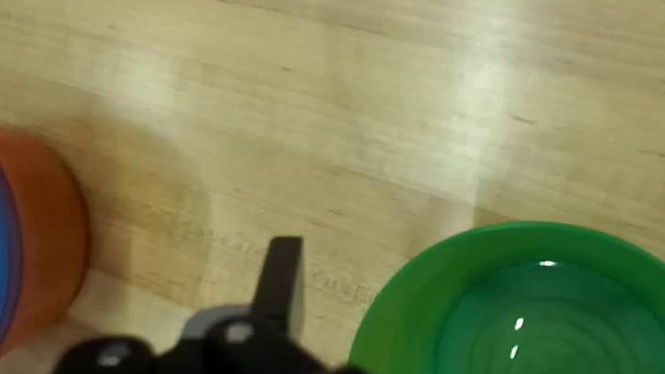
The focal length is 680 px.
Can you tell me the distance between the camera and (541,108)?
0.772 ft

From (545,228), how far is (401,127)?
2.92 inches

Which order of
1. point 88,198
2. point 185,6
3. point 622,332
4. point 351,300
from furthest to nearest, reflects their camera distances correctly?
1. point 88,198
2. point 185,6
3. point 351,300
4. point 622,332

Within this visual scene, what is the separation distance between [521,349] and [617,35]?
11.2cm

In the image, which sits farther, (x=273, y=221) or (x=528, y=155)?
(x=273, y=221)

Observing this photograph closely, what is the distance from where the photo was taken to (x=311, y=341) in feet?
0.905

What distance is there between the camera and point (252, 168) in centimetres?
28.3

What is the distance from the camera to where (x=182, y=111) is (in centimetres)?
29.6

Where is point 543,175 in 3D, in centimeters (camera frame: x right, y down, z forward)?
(7.4, -0.4, 23.6)

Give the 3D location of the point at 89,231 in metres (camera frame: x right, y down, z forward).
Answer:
(-0.110, 0.020, 0.317)

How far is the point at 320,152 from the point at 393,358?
8.7cm

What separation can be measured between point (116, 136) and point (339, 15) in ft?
0.385

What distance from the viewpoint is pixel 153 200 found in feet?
0.998

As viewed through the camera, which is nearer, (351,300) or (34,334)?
(351,300)

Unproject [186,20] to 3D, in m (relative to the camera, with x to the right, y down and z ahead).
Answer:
(-0.061, -0.070, 0.293)

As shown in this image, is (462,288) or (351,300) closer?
(462,288)

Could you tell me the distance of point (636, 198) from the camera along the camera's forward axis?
0.224 metres

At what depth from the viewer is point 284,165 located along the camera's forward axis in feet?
0.909

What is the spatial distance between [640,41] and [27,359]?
304mm

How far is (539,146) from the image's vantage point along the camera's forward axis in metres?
0.236

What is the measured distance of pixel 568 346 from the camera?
23.1cm

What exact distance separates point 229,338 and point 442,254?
106 millimetres

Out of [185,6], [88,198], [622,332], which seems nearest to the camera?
[622,332]
